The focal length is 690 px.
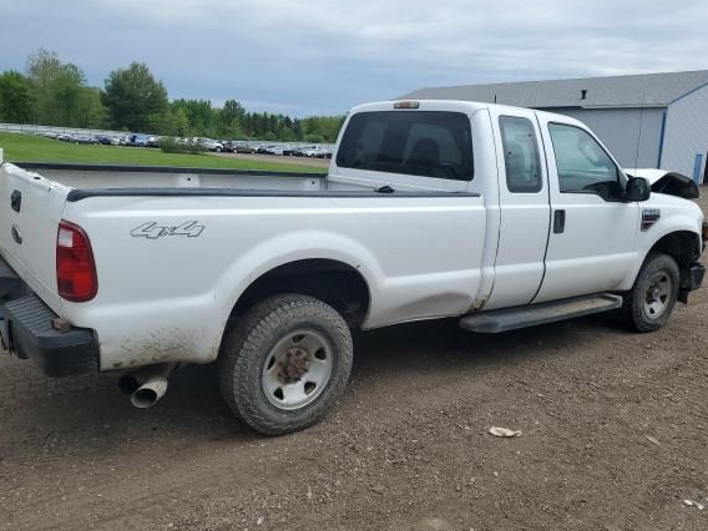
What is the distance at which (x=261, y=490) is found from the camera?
357 centimetres

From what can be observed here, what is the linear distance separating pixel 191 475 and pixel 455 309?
7.29 ft

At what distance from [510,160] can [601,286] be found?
1705mm

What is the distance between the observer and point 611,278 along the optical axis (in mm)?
6116

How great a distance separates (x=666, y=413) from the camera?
4832mm

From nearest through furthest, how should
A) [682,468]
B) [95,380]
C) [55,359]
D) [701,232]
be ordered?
1. [55,359]
2. [682,468]
3. [95,380]
4. [701,232]

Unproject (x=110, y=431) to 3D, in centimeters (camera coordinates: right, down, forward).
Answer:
(-146, 100, 414)

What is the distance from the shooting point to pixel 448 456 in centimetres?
403

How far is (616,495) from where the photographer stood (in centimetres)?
369

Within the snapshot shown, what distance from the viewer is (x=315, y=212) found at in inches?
158

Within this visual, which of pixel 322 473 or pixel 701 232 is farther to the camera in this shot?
pixel 701 232

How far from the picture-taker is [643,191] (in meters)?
5.84

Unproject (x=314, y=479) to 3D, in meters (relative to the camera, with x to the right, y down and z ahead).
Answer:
(-0.21, 1.15, 3.70)

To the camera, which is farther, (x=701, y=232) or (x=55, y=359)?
(x=701, y=232)

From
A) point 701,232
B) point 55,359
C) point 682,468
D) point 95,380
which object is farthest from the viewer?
point 701,232

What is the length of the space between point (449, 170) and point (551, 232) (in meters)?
0.95

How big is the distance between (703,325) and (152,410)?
570cm

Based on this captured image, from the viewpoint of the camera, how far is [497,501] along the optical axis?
358 centimetres

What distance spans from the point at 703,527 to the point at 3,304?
406 centimetres

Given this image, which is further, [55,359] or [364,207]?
[364,207]

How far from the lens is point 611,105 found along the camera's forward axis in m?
38.3

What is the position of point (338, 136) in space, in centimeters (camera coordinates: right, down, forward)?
(-14, -118, 630)

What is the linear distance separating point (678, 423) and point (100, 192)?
12.9 ft
